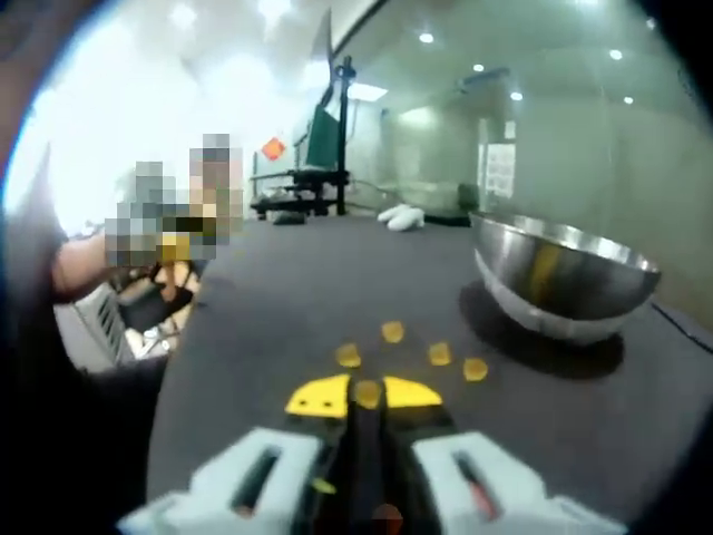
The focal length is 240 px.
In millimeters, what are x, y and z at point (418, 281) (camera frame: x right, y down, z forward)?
(62, 14, 275)

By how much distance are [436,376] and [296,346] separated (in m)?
0.098

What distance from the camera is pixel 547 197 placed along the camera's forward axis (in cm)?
45.9

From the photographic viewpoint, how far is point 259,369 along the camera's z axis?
0.429ft

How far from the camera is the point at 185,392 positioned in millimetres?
97

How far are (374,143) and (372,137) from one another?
0.056m

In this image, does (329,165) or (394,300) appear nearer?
(394,300)

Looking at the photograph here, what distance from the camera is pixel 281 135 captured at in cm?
251.1

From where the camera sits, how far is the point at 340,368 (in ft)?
0.456

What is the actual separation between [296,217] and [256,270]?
1.223 feet

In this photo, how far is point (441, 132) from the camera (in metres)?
0.766

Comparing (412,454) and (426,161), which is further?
(426,161)

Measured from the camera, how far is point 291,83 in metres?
2.203

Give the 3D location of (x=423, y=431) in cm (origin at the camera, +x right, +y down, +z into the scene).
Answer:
(1.9, 5.5, 6.3)

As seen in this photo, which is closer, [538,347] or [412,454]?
[412,454]

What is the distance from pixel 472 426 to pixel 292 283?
0.228 meters

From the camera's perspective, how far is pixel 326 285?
25.7 centimetres

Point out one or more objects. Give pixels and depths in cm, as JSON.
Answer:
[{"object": "dark equipment stand", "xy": [323, 156], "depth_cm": 85.5}, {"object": "stainless steel bowl", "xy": [564, 284], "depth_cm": 10.2}, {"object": "dark table", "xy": [267, 313], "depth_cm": 19.5}]
